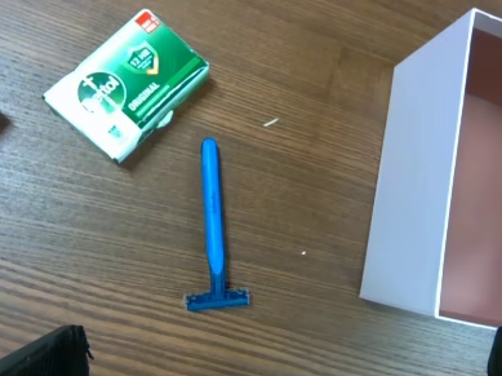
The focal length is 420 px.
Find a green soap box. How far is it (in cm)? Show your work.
Pixel: (116, 98)
Edges: (80, 130), (183, 42)
Size in the image = √((183 - 80)² + (130 - 42)²) = 135 px
True size ≈ 8.5 cm
Distance = focal length · true size / size in the image = 420 · 8.5 / 135 = 26.4 cm
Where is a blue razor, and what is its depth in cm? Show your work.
Pixel: (220, 299)
Edges: (216, 142), (216, 308)
Size in the image = 308 - 142 = 166 px
True size ≈ 11.0 cm
Distance = focal length · true size / size in the image = 420 · 11.0 / 166 = 27.8 cm
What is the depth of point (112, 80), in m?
0.253
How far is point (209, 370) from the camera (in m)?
0.277
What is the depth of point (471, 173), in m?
0.355
